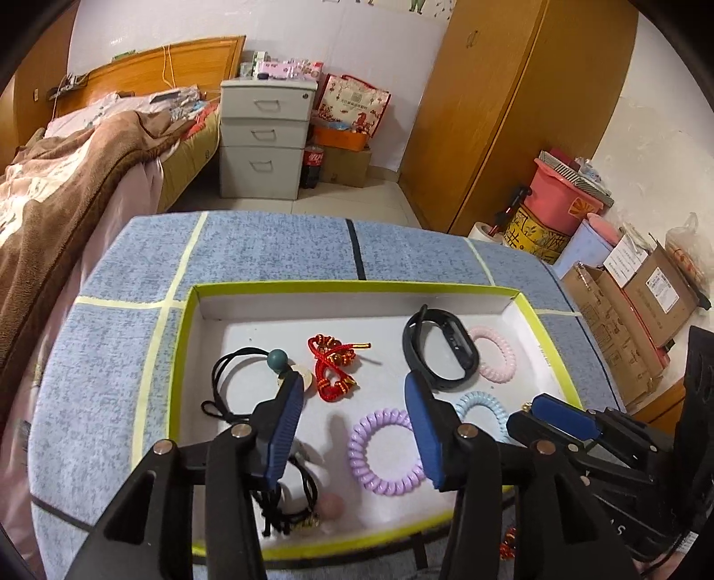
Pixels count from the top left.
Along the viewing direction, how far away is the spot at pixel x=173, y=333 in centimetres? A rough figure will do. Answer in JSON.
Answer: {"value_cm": 16}
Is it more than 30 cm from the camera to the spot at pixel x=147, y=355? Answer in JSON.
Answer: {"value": false}
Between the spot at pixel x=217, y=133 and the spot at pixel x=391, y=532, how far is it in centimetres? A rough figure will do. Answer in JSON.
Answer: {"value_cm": 128}
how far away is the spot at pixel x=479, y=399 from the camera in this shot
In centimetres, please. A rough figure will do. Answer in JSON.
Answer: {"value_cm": 18}
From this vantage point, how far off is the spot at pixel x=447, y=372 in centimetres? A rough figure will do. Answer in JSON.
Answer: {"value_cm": 19}
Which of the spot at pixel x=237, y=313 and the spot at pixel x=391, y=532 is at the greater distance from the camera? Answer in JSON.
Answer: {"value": "spot at pixel x=237, y=313"}
